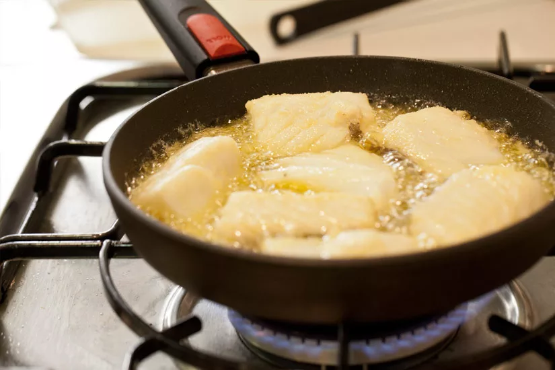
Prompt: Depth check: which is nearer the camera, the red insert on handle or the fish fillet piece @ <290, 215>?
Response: the fish fillet piece

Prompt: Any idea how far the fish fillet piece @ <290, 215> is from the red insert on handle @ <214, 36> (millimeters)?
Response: 187mm

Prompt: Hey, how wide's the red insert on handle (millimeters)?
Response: 20mm

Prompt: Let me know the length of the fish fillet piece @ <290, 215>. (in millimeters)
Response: 78mm

